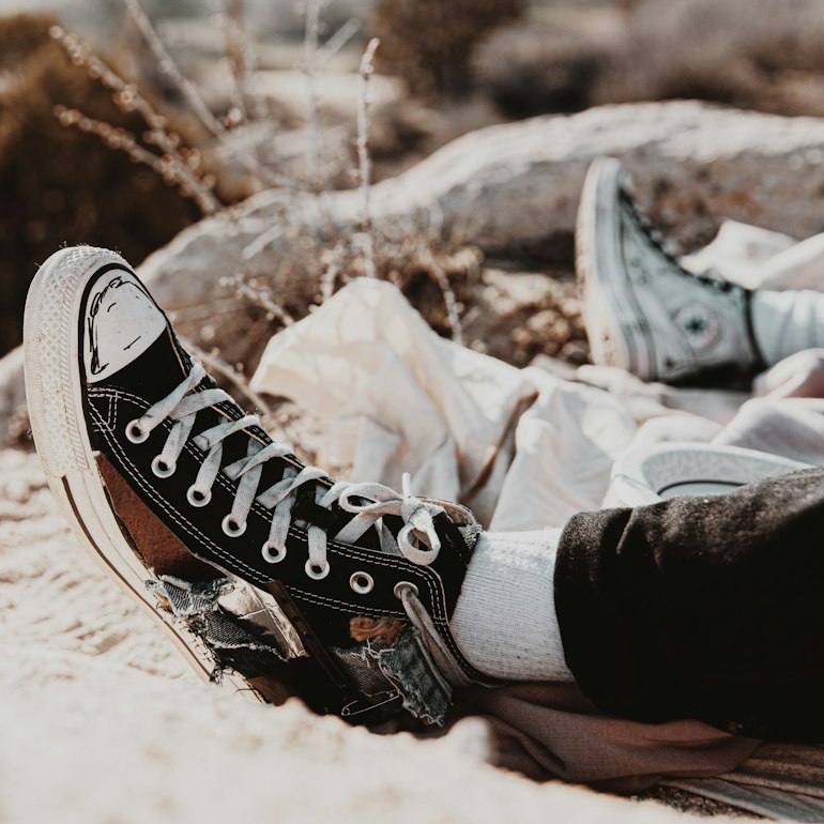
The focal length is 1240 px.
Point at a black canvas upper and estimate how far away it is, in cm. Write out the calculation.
Location: (247, 549)
Endpoints: (84, 388), (462, 658)
Apparent size = √((462 − 84)² + (658 − 388)²) = 465 px
Actual size ≈ 26.7 cm
Depth = focal length × actual size / apparent size = 1240 × 26.7 / 465 = 71.2 cm
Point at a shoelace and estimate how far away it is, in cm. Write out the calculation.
Location: (286, 487)
Endpoints: (135, 420), (437, 551)
Apparent size = √((437 − 135)² + (551 − 420)²) = 329 px
Actual size ≈ 19.0 cm
Depth = focal length × actual size / apparent size = 1240 × 19.0 / 329 = 71.6 cm
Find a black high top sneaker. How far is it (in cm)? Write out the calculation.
Location: (237, 514)
Endpoints: (25, 318), (447, 706)
Apparent size = √((447 − 25)² + (706 − 318)²) = 573 px
Actual size ≈ 33.2 cm
Depth = focal length × actual size / apparent size = 1240 × 33.2 / 573 = 71.8 cm
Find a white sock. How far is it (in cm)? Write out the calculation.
Location: (512, 609)
Endpoints: (508, 533), (515, 681)
Apparent size = √((515 − 508)² + (681 − 533)²) = 148 px
Actual size ≈ 7.9 cm
Depth = focal length × actual size / apparent size = 1240 × 7.9 / 148 = 66.2 cm
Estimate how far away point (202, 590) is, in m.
0.715
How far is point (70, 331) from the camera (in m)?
0.720
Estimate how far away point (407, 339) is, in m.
0.939
